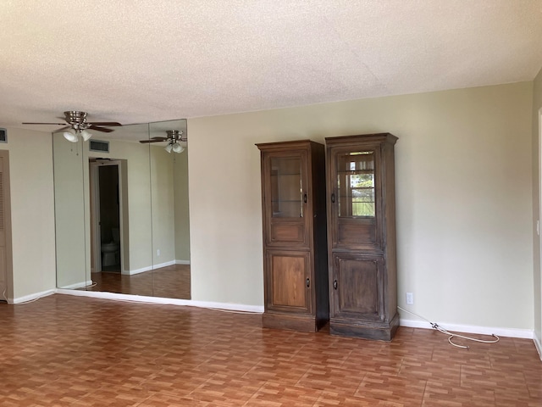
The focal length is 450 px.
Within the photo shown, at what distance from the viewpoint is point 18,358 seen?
3.94 meters

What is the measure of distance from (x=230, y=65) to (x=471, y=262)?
2.90 m

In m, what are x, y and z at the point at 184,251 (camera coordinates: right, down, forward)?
(-1.13, 0.62, 5.81)

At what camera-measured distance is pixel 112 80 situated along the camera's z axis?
373cm

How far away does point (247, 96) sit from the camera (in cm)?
441

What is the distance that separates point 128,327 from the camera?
4.78 meters

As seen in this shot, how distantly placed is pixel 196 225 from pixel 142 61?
2.75 metres

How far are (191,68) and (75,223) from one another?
169 inches

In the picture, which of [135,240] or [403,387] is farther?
[135,240]

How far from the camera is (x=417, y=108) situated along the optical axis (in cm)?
445

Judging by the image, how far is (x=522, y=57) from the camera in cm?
328

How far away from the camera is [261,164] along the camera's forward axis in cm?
461

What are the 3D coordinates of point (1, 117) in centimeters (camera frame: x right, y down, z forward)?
(-316, -101, 521)

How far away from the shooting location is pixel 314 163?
14.8 ft

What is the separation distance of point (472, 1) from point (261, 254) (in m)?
3.55

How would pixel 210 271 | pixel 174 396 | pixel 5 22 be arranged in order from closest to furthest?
1. pixel 5 22
2. pixel 174 396
3. pixel 210 271

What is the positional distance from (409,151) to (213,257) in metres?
2.63

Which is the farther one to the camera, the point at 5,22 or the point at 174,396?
the point at 174,396

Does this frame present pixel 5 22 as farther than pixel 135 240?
No

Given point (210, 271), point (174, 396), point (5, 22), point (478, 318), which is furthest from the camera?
point (210, 271)

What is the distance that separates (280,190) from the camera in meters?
4.60

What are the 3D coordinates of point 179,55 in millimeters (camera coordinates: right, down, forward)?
(-627, -1019, 3070)

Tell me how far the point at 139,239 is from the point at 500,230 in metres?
4.49
